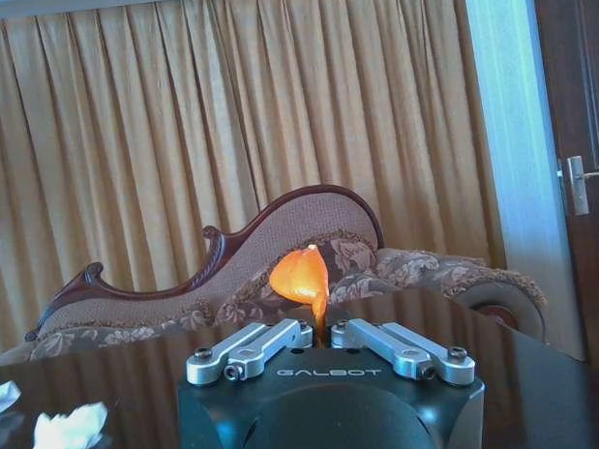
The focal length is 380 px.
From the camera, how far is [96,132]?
2208mm

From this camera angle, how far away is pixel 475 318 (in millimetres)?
468

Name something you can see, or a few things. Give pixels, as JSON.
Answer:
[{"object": "orange scrap", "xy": [299, 278]}]

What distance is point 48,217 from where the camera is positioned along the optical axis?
2.191 metres

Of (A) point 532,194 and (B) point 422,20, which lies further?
(B) point 422,20

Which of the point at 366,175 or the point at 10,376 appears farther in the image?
the point at 366,175

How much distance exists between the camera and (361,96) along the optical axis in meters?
2.366

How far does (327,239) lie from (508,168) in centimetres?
104.4

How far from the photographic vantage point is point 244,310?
148.8cm

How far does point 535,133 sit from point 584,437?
173.9cm

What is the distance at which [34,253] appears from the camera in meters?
2.196

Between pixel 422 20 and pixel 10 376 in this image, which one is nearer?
pixel 10 376

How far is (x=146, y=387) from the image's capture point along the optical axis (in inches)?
16.39

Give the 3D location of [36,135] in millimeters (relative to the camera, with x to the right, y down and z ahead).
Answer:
(-1523, -513, 2171)

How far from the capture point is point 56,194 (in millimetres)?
2193

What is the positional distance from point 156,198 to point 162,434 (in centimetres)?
207.7

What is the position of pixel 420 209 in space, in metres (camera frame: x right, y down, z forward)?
(0.770, -0.095, 2.408)

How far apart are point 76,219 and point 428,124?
222.4cm
